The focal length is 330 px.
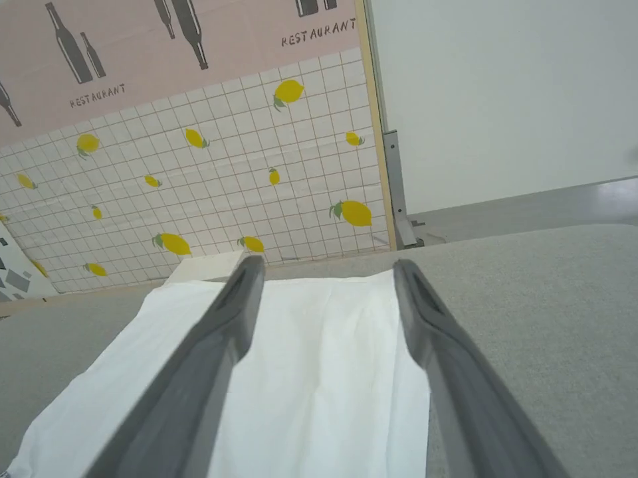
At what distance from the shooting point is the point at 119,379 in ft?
1.092

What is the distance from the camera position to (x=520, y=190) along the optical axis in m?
1.021

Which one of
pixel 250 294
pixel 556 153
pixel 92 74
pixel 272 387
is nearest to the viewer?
pixel 250 294

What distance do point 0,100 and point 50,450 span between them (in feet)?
3.366

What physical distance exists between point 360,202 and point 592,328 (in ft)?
2.207

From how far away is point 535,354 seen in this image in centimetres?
25.9

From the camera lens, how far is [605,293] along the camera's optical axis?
0.991 ft

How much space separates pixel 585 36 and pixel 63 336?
1.282 m

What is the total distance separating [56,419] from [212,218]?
72.5 cm

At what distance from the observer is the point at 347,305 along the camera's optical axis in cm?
34.9

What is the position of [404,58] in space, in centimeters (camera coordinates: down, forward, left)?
(-48.7, 86.9, -23.1)

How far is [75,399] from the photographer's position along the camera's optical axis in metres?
0.319

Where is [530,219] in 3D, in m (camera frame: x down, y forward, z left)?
(-0.064, 1.064, -0.696)

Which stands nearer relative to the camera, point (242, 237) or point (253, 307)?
point (253, 307)

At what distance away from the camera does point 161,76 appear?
79.1 centimetres

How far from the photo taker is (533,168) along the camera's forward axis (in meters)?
0.984

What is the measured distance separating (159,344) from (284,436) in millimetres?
203

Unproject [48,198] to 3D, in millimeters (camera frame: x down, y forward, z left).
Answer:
(-127, 1003, 856)

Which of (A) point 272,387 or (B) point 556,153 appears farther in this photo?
(B) point 556,153

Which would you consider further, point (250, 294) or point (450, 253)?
point (450, 253)

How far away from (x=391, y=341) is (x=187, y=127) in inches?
31.31

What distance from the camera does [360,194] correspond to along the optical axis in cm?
89.6

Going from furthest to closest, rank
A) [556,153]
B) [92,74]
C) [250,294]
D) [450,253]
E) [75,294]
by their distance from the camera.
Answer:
[75,294], [556,153], [92,74], [450,253], [250,294]
